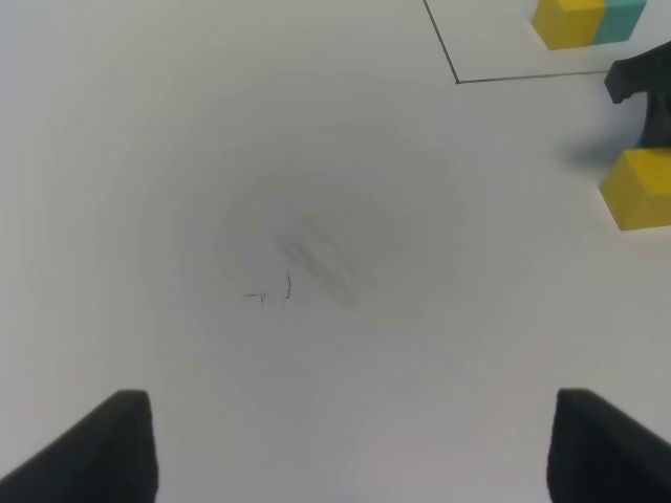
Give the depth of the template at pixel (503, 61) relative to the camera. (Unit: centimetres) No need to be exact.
54 centimetres.
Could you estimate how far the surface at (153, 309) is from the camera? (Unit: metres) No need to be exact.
0.38 metres.
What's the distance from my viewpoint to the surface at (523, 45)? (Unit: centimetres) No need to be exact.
55 centimetres.
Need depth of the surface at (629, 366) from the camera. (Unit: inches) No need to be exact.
15 inches.
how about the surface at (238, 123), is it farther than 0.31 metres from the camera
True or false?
True.
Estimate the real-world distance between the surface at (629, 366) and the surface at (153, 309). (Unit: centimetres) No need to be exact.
29 centimetres.
